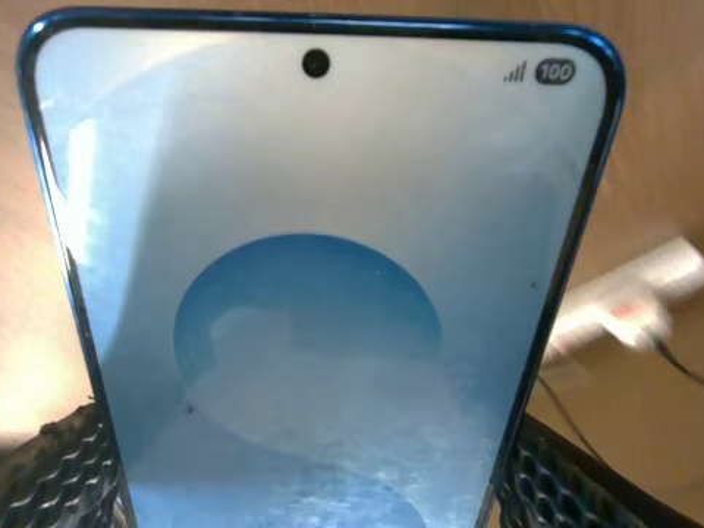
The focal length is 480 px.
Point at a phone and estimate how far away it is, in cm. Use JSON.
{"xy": [320, 173], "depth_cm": 6.4}
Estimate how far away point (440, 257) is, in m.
0.07
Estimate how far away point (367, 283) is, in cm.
7.1
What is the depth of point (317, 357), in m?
0.08
